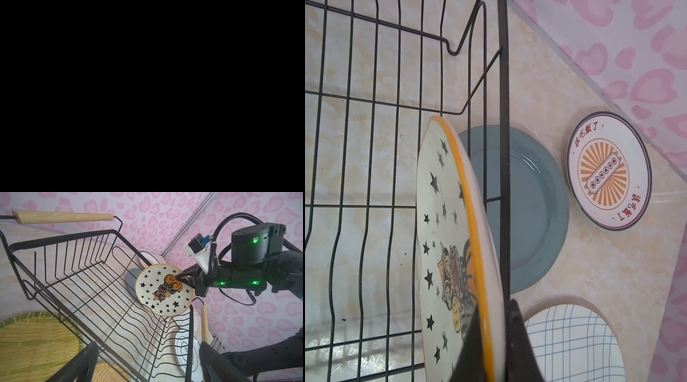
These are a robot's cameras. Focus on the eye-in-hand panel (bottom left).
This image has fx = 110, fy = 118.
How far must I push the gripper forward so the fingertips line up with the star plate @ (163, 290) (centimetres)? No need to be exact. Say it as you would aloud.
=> thirty centimetres
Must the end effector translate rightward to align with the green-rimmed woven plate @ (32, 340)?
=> no
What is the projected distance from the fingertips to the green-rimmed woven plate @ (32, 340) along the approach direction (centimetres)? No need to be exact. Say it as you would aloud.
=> ten centimetres
